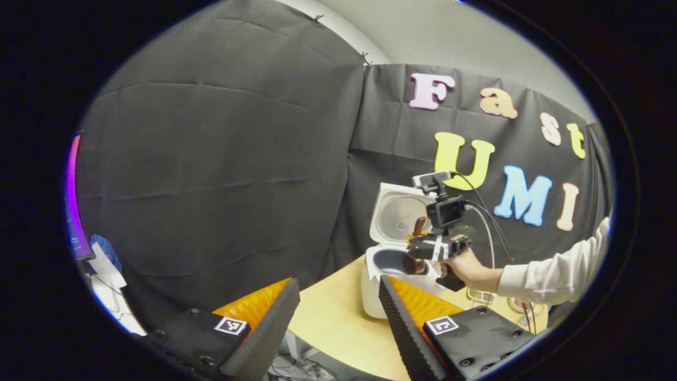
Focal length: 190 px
- Is the white rice cooker at 373,287 more than 200 mm from where the picture was taken?
- Yes.
- What's the depth to the wooden table at 333,327?
- Approximately 410 mm.
- What's the length of the vector from the wooden table at 333,327 to the white rice cooker at 373,287?
- Approximately 200 mm.
